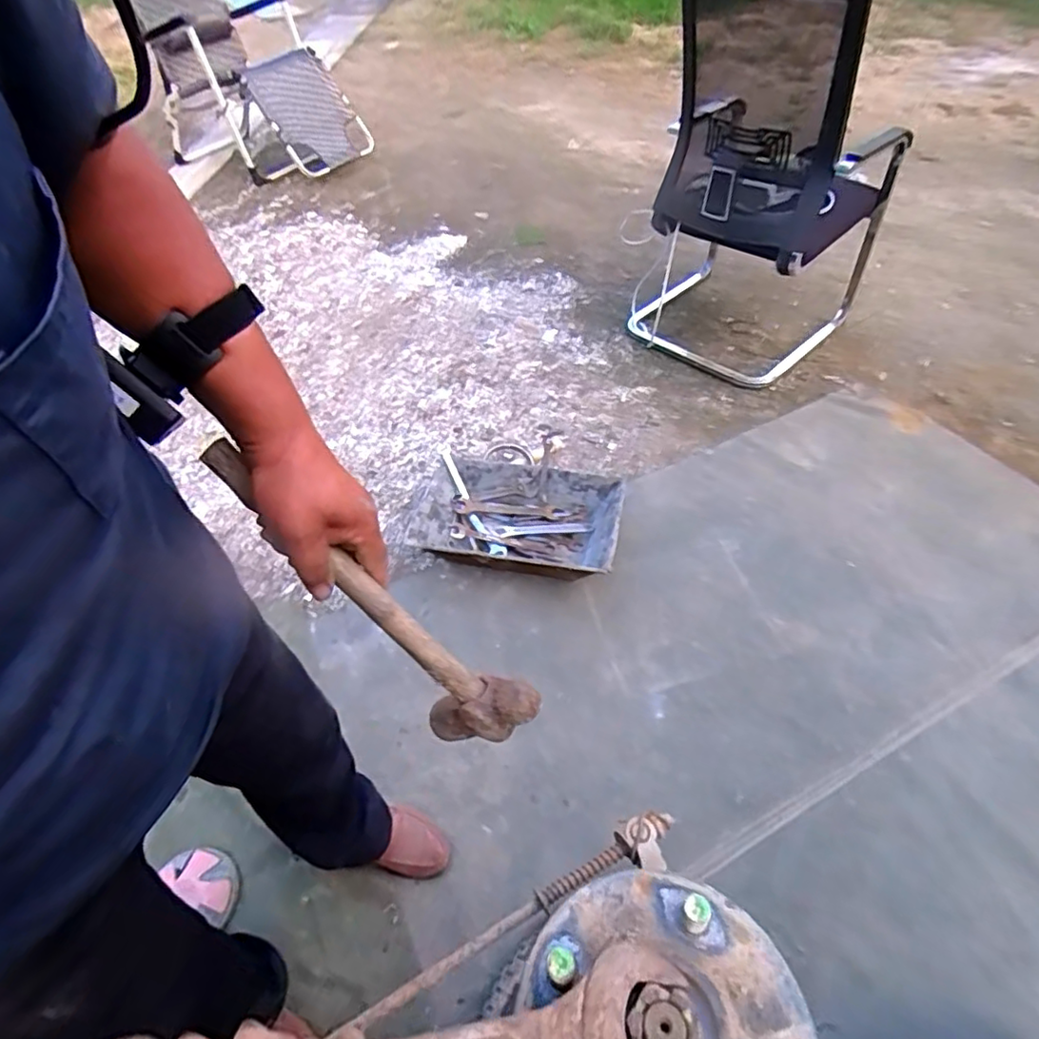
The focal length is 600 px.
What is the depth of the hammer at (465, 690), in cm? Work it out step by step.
Opposite edges: (201, 457), (531, 722)
Physical size parallel to the image plane: about 32.7 cm
Apparent size = sqrt((531 - 201)^2 + (722 - 457)^2) = 423 px
Distance = focal length * physical size / apparent size = 600 * 32.7 / 423 = 46.4 cm
